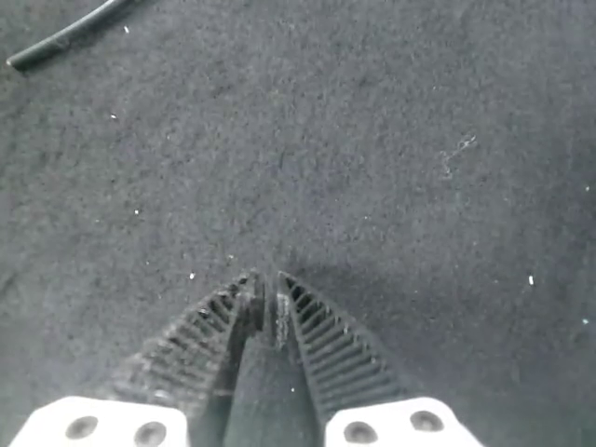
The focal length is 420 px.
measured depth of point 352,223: 149 mm.
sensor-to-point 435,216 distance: 150 mm.
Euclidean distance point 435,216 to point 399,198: 14 mm.
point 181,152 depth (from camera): 148 mm.
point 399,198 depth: 150 mm.
